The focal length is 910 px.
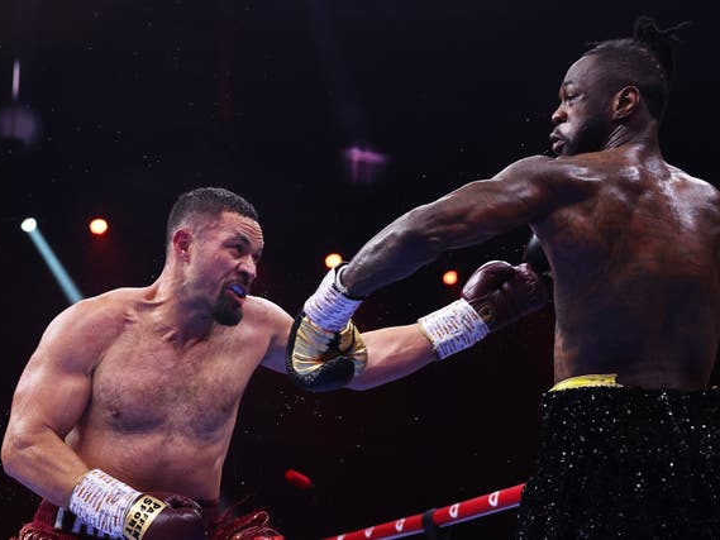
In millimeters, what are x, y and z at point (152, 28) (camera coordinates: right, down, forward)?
(-1227, -1429, 5393)

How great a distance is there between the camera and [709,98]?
557cm

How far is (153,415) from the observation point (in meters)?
2.72

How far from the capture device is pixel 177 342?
2905 millimetres

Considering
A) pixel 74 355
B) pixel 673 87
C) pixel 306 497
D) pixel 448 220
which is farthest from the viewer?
pixel 306 497

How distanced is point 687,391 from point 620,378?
13 cm

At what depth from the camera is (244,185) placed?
671 cm

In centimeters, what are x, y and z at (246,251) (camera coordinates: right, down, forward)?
(-38, -6, 306)

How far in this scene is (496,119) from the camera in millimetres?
6079

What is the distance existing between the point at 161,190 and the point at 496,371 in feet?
10.0

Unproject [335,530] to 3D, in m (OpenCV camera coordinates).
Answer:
(-0.19, 2.06, 7.19)

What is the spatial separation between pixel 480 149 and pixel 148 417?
417cm

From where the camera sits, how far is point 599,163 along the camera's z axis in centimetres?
168

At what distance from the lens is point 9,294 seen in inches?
250

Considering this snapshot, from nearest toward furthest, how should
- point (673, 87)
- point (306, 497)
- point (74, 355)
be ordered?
point (74, 355) → point (673, 87) → point (306, 497)

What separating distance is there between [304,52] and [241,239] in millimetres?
2947

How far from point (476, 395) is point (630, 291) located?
5.99m

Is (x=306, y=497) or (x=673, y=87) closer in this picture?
(x=673, y=87)

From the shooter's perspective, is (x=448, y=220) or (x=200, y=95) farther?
(x=200, y=95)

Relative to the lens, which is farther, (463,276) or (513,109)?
(463,276)

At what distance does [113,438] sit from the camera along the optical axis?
2673mm

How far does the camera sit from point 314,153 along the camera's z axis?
6604mm

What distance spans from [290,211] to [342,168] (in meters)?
0.56
